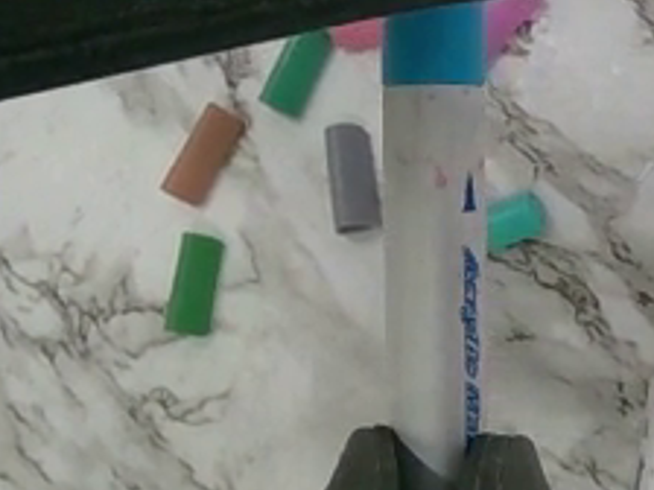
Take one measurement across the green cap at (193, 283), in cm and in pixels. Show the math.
Real size: about 3.0 cm
Edge pixels: (186, 332), (202, 234)
Apparent size = sqrt((202 - 186)^2 + (332 - 234)^2) = 99 px
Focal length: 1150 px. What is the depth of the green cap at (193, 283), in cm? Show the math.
Depth = focal length * real size / apparent size = 1150 * 3.0 / 99 = 34.8 cm
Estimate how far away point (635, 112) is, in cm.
31.3
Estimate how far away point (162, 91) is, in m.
0.360
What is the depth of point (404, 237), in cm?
13.9
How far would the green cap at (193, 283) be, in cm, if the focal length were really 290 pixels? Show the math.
Depth = focal length * real size / apparent size = 290 * 3.0 / 99 = 8.8 cm
